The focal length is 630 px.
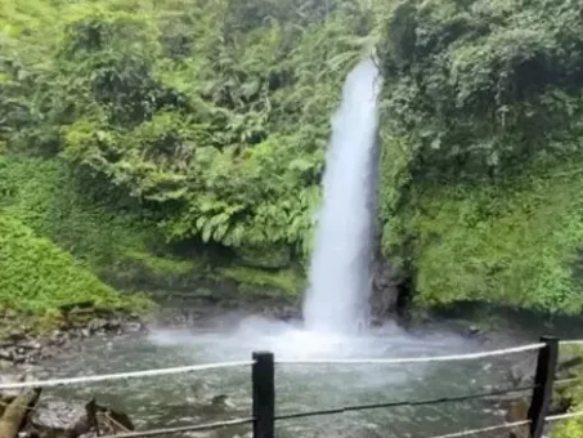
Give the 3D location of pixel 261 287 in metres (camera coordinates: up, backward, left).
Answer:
(-1.60, -14.57, 0.68)

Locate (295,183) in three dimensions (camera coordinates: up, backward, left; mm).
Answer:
(817, -14639, -92)

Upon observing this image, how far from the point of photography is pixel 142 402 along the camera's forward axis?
325 inches

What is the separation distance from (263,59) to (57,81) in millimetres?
5404

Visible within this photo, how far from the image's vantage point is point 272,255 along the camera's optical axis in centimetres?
1444

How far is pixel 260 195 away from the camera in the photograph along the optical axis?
576 inches

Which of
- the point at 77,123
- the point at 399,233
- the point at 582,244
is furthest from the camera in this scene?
the point at 77,123

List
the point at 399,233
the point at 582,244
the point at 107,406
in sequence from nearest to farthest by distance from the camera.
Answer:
the point at 107,406, the point at 582,244, the point at 399,233

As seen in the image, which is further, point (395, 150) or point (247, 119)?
point (247, 119)

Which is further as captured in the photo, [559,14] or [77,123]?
[77,123]

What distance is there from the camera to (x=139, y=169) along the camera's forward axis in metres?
15.0

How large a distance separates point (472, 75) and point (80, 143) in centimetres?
904

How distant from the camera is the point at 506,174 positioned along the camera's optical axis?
1141 cm

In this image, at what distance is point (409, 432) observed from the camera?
739 cm

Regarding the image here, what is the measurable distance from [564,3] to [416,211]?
4563 millimetres

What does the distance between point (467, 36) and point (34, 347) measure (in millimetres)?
9460

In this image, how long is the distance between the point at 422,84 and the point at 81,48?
888 cm

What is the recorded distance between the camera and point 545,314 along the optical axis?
10472 mm

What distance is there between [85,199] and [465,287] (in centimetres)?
943

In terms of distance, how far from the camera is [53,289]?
13621mm

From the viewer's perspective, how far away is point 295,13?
1794 cm

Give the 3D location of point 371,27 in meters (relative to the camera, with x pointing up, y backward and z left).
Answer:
(4.93, -16.40, -2.06)

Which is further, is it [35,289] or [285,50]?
[285,50]
